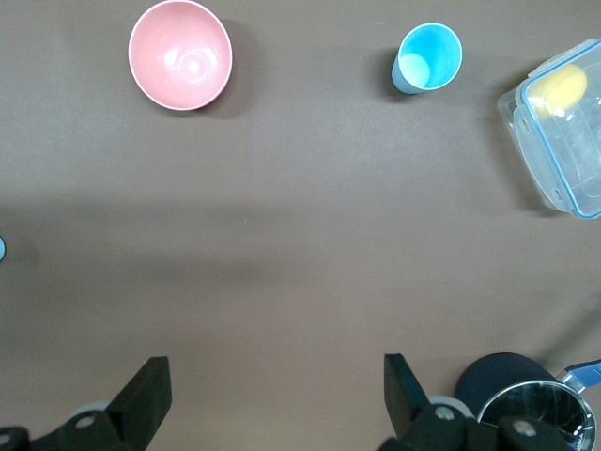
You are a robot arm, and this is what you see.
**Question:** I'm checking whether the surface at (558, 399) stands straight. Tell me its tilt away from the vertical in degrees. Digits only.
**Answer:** 61

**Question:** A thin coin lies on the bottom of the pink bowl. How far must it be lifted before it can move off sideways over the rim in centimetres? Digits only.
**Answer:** 3.7

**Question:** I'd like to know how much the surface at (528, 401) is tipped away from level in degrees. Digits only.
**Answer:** 8

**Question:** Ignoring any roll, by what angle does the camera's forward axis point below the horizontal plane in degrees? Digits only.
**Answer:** 80

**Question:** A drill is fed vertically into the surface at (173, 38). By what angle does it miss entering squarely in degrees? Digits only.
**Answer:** 28

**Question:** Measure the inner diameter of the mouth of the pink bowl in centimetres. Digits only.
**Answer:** 12.4

